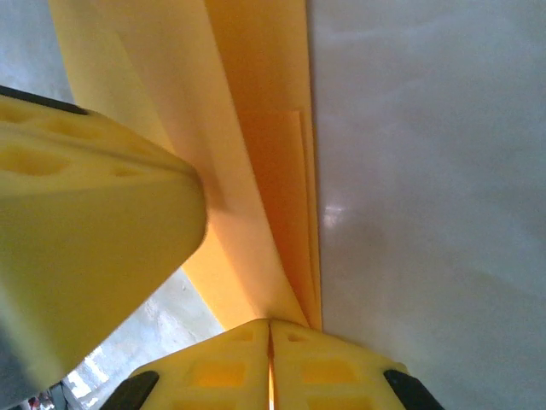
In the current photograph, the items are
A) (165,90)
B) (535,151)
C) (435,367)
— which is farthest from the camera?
(165,90)

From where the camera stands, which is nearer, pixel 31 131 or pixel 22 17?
pixel 31 131

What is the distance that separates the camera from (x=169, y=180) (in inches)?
2.43

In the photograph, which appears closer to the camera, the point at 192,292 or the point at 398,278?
the point at 398,278

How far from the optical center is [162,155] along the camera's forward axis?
7.2 centimetres

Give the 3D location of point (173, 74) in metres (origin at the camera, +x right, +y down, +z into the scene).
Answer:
(-0.025, -0.033, 0.083)

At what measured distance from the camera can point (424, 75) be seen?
0.168ft

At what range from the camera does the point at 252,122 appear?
0.072m

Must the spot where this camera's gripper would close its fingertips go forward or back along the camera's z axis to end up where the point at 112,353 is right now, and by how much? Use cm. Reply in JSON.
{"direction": "forward", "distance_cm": 9.7}

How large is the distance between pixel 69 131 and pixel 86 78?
0.159 ft

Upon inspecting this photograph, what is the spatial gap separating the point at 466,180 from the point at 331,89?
0.028m

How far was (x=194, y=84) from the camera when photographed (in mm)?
79

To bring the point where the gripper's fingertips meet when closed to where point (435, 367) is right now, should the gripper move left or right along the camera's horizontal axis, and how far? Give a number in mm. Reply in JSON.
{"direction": "right", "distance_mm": 32}

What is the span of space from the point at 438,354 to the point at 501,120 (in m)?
0.045

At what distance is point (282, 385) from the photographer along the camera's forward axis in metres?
0.059

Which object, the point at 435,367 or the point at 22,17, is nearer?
the point at 435,367

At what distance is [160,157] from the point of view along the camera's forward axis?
7.1 cm

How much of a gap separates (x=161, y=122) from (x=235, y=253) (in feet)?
0.137

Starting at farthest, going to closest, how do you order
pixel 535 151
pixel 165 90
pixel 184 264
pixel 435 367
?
pixel 184 264, pixel 165 90, pixel 435 367, pixel 535 151

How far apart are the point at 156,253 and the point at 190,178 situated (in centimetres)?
1.6

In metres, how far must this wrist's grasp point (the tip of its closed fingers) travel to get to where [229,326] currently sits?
0.018

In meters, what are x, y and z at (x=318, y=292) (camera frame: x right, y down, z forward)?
(0.011, 0.020, 0.079)

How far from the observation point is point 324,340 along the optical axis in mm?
75

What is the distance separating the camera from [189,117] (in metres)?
0.084

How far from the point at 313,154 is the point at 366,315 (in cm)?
3.7

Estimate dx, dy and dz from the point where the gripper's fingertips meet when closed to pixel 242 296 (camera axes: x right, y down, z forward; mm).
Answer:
(-9, -11, 1)

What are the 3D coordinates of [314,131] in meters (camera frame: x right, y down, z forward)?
(0.008, -0.015, 0.066)
